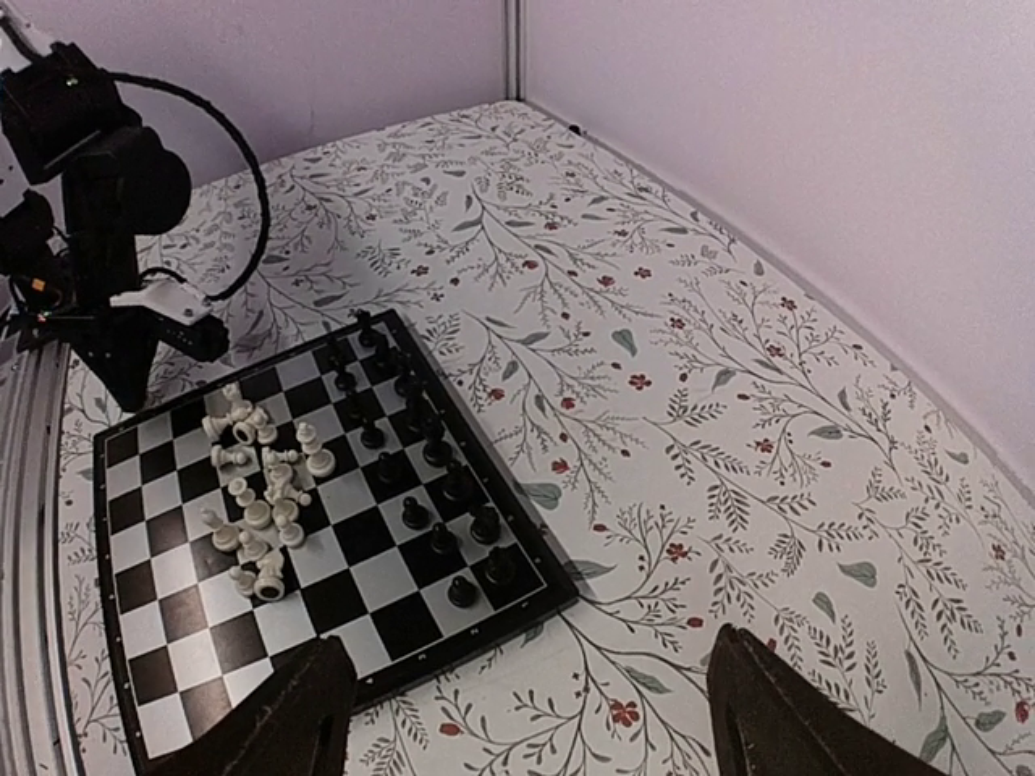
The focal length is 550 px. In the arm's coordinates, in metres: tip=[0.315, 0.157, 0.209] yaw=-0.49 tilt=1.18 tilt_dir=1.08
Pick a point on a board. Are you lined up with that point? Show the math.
Board: pixel (191, 645)
Where the gripper would land if lowered straight down: (524, 749)
Gap right in the image ≈ -0.193 m
Gap up in the image ≈ 0.039 m
Image right, in the arm's axes = (cos(yaw), sin(yaw)) = (cos(-0.49), sin(-0.49)) = (0.882, -0.471)
Image up, in the arm's axes = (-sin(yaw), cos(yaw)) = (0.471, 0.882)
Move = gap right · image right + gap up · image up = -0.193 · (0.882, -0.471) + 0.039 · (0.471, 0.882) = (-0.152, 0.125) m
Goal = tip + move = (0.315, 0.157) + (-0.152, 0.125) = (0.163, 0.282) m
Length of the move = √((-0.152)² + 0.125²) = 0.197 m
Lined up (within 0.02 m)? 0.197 ≥ 0.02, so no
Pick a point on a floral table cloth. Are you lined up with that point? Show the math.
Floral table cloth: pixel (723, 459)
Where the gripper would land if lowered straight down: (524, 749)
Gap right in the image ≈ 0.143 m
Gap up in the image ≈ 0.183 m
Image right, in the arm's axes = (cos(yaw), sin(yaw)) = (cos(-0.49), sin(-0.49)) = (0.882, -0.471)
Image up, in the arm's axes = (-sin(yaw), cos(yaw)) = (0.471, 0.882)
Move = gap right · image right + gap up · image up = 0.143 · (0.882, -0.471) + 0.183 · (0.471, 0.882) = (0.212, 0.094) m
Goal = tip + move = (0.315, 0.157) + (0.212, 0.094) = (0.527, 0.251) m
Length of the move = √(0.212² + 0.094²) = 0.232 m
Lined up (within 0.02 m)? 0.232 ≥ 0.02, so no
